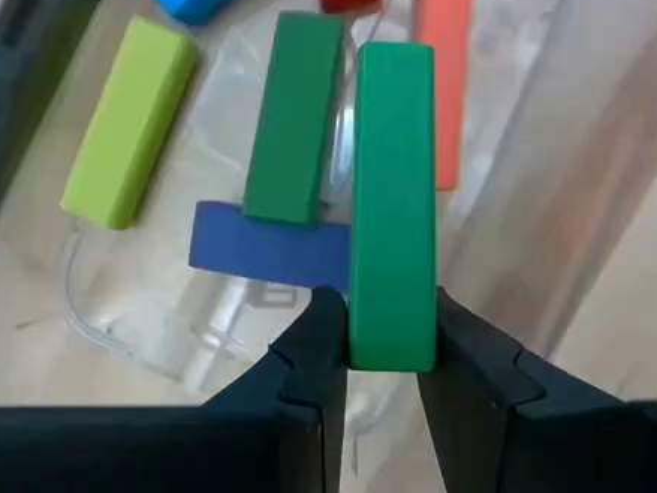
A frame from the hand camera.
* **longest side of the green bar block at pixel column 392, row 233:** 6.0 centimetres
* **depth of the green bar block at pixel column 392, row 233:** 8.5 centimetres
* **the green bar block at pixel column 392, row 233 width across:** 1.4 centimetres
